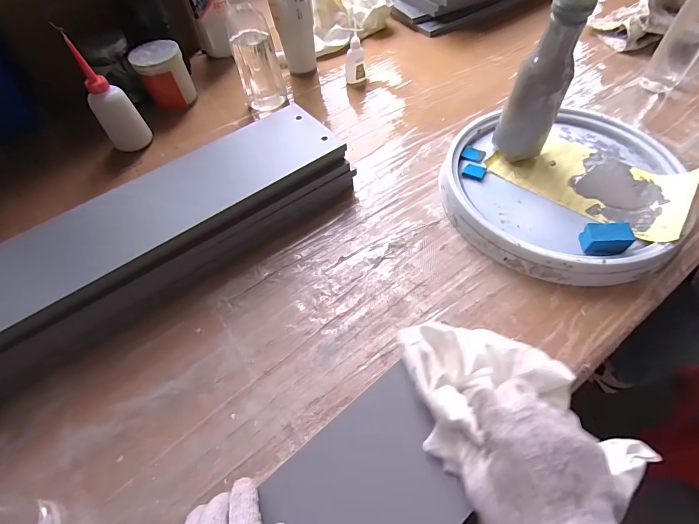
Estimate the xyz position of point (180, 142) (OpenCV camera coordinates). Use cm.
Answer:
(-29.5, -20.8, 63.6)

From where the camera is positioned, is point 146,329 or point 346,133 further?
point 346,133

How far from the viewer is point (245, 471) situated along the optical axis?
335mm

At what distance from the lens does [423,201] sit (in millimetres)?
506

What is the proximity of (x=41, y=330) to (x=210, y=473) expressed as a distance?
0.777 ft

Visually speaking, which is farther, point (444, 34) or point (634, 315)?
point (444, 34)

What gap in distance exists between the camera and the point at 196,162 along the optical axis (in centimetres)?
55.9

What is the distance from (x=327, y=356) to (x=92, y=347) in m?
0.270

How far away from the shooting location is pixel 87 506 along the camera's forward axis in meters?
0.327

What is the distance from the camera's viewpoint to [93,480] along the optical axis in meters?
0.340

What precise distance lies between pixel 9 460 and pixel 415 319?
42.8 cm

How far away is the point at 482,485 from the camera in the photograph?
26.2 cm

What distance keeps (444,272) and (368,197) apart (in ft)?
0.522

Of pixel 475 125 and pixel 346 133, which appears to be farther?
pixel 346 133

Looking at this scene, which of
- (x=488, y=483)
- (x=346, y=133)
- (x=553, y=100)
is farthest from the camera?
(x=346, y=133)

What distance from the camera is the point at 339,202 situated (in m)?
0.526

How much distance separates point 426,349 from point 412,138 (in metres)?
0.377

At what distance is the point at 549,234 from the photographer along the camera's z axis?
0.436 m

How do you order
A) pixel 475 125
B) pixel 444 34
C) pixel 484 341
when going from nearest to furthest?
pixel 484 341
pixel 475 125
pixel 444 34

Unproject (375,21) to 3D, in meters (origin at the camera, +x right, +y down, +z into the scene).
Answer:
(0.056, -0.518, 0.785)

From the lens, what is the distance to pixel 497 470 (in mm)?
254

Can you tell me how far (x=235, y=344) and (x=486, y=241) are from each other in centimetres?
31.7

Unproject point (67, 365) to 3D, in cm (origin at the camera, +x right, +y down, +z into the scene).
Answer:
(-31.1, 11.4, 40.1)
